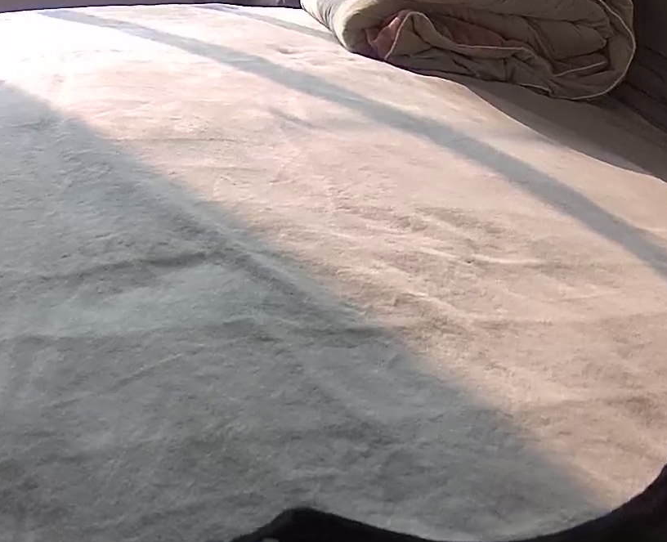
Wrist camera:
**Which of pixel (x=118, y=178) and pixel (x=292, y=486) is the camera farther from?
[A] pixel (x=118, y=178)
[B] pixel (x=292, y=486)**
[A]

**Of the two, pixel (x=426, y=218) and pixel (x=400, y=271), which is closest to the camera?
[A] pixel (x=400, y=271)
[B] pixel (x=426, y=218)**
[A]

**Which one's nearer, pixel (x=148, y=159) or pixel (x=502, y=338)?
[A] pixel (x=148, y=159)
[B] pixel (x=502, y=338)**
[B]

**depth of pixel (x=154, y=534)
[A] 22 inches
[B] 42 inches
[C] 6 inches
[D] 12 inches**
[C]

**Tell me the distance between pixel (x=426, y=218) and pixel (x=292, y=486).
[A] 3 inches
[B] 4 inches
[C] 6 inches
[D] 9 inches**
[D]

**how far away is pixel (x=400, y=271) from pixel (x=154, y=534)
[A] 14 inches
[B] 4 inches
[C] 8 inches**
[C]

